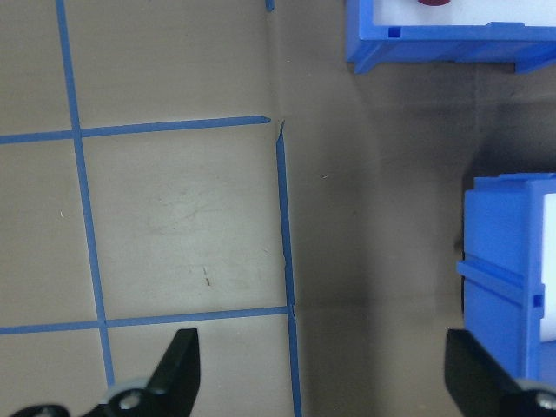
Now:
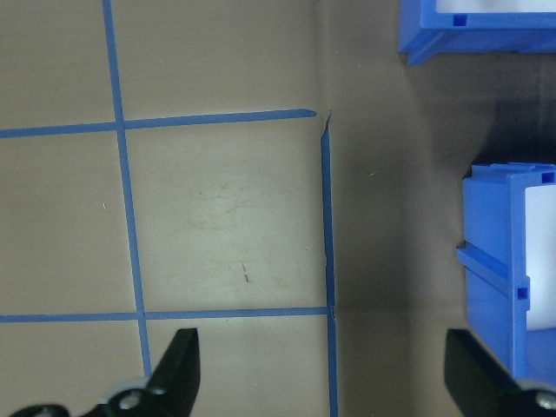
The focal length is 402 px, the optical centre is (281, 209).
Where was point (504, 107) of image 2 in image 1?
[444, 112]
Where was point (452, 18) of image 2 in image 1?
[387, 30]
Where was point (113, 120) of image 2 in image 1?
[70, 128]
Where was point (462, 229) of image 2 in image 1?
[411, 227]
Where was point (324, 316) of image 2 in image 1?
[284, 315]
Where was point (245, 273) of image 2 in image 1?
[206, 276]
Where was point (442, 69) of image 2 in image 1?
[387, 77]
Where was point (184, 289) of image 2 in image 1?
[146, 295]
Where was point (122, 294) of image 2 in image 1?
[82, 302]
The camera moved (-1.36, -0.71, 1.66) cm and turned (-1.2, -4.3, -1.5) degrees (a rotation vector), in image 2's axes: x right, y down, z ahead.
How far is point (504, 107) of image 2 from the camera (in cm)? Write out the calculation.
In image 1: (444, 112)
Lens distortion: small
Without the rotation = (444, 112) rotated by (1.2, 4.3, 1.5) degrees = (484, 104)
Shift in x = 484 - 504 = -20 px
Pixels from centre = 484 - 281 = 203 px
Depth = (focal length × move right - pixels from centre × move ahead) / shift = (402 × (-1.36) - 203 × 1.66) / (-20) = (-546.72 - 336.98) / (-20) = -883.7 / (-20) = 44.2 cm
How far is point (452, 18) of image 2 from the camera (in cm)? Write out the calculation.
In image 1: (387, 30)
Lens distortion: small
Without the rotation = (387, 30) rotated by (1.2, 4.3, 1.5) degrees = (426, 19)
Shift in x = 426 - 452 = -26 px
Pixels from centre = 426 - 281 = 145 px
Depth = (focal length × move right - pixels from centre × move ahead) / shift = (402 × (-1.36) - 145 × 1.66) / (-26) = (-546.72 - 240.7) / (-26) = -787.42 / (-26) = 30.3 cm
